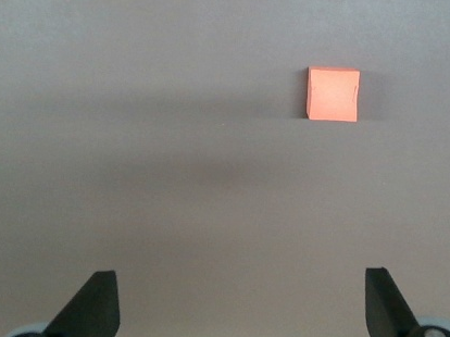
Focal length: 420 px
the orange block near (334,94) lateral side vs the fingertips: right
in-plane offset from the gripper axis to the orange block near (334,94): right 4 in / up 2 in
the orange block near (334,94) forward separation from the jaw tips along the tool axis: 15 in
